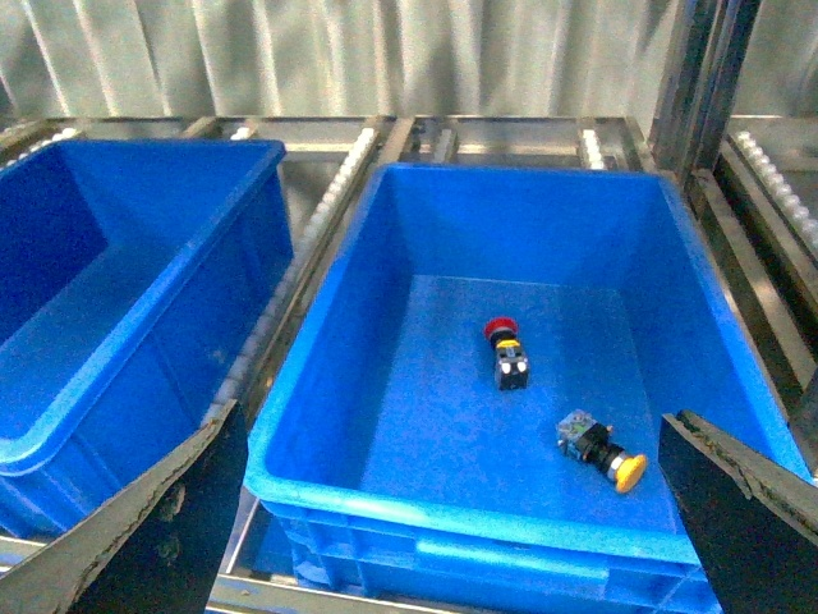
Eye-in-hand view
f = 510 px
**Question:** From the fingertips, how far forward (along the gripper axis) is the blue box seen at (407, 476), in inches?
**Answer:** roughly 10.2 in

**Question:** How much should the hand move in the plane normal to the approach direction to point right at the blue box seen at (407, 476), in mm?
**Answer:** left: 11 mm, down: 301 mm

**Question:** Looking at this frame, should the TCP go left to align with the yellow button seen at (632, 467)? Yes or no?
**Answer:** no

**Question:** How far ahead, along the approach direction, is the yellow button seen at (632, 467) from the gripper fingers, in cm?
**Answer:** roughly 23.9 cm

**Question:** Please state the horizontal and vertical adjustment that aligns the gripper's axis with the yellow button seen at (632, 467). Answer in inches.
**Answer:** right: 7.3 in, down: 10.5 in

